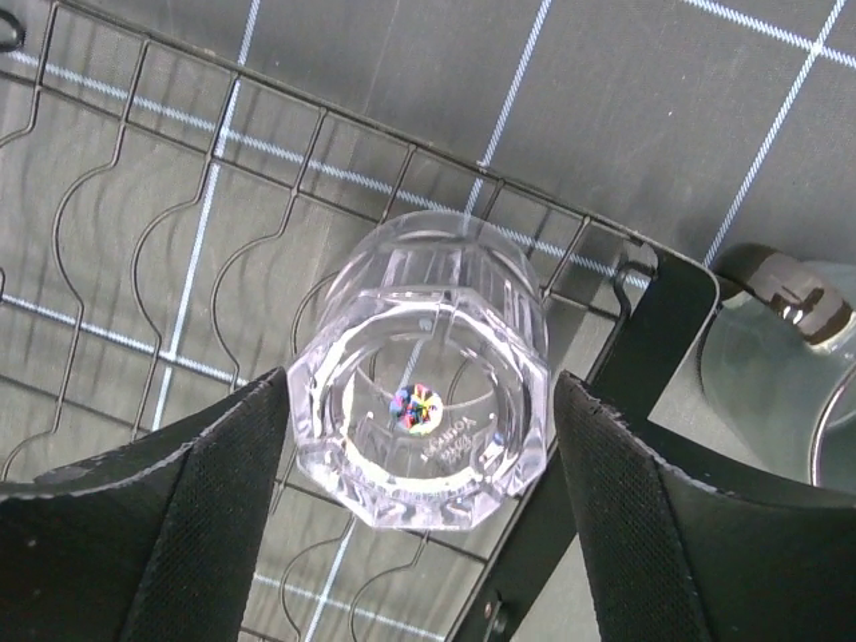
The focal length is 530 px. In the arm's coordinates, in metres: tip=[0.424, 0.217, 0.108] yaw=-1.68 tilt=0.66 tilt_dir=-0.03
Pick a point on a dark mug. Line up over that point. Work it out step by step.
Dark mug: at (776, 361)
Spot straight below the gripper: (420, 383)
Offset right in the image ≈ 0.117 m
Offset up in the image ≈ 0.000 m
Image right, in the arm's axes = (cos(yaw), sin(yaw)) = (cos(-1.68), sin(-1.68)) = (-0.109, -0.994)
Image up, in the arm's axes = (-sin(yaw), cos(yaw)) = (0.994, -0.109)
Move = offset right · image right + offset up · image up = 0.117 · (-0.109, -0.994) + 0.000 · (0.994, -0.109) = (-0.013, -0.116) m
Target = tip + move = (0.424, 0.217) + (-0.013, -0.116) = (0.411, 0.101) m
Distance to move = √((-0.013)² + (-0.116)²) = 0.117 m
Already lined up (within 0.02 m)? 0.117 ≥ 0.02, so no
